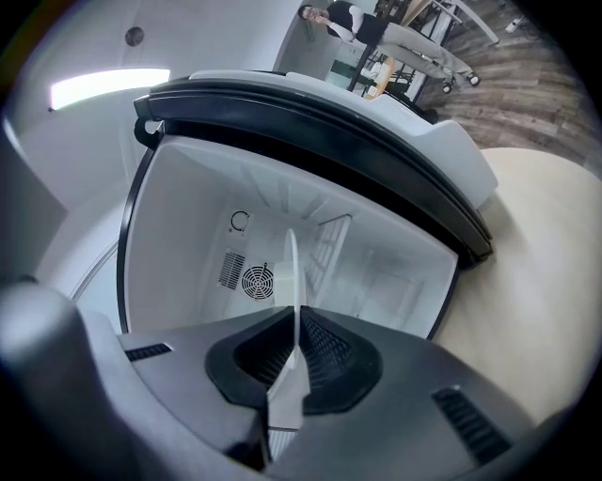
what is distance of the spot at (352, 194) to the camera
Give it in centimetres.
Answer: Around 12.3 cm.
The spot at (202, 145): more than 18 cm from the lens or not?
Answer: no
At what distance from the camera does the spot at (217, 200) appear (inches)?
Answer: Roughly 10.2 in.
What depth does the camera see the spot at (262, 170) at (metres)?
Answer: The camera is 0.123 m from the spot at (262, 170).
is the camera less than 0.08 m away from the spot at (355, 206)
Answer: no
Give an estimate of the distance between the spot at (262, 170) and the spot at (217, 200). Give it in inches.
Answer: My estimate is 7.6 in.
